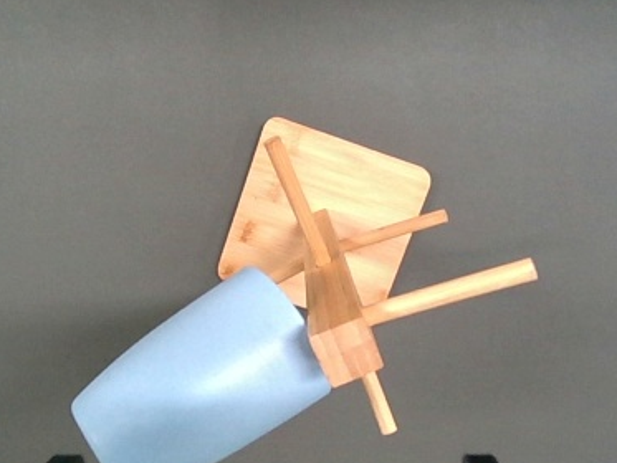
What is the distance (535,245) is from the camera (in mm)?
612

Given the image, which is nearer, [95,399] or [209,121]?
[95,399]

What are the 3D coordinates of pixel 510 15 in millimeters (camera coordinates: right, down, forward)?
(181, -194, 580)

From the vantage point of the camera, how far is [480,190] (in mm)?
603

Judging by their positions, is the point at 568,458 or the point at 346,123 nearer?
the point at 346,123

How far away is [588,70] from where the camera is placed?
58.8 cm

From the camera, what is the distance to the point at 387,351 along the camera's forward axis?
0.626 m

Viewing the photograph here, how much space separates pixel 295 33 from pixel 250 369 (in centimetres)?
37.7

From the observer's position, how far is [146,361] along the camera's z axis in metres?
0.291

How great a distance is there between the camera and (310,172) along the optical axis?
584mm

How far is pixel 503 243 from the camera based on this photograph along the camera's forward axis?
611 mm

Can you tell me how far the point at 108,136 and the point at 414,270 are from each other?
1.024 ft

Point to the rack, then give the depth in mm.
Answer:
[333,288], 327 mm

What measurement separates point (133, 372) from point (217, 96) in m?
0.352

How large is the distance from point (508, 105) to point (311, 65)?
0.604 feet

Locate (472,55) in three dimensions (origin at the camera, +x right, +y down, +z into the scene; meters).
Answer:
(0.148, -0.159, 0.584)

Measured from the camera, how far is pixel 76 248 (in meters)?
0.604

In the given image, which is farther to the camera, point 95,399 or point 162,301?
point 162,301
